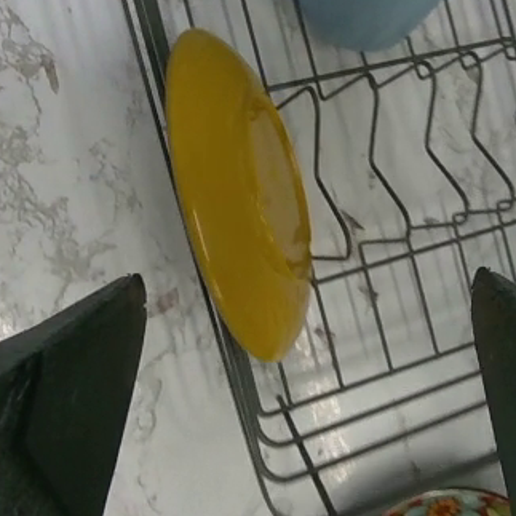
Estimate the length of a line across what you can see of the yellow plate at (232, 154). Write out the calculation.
Physical size ≈ 13.9 cm
Edges: (200, 30), (282, 357)
Size in the image = √((282 − 200)² + (357 − 30)²) = 337 px
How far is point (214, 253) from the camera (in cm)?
21.6
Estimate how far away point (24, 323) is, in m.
0.320
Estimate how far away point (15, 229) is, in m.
0.320
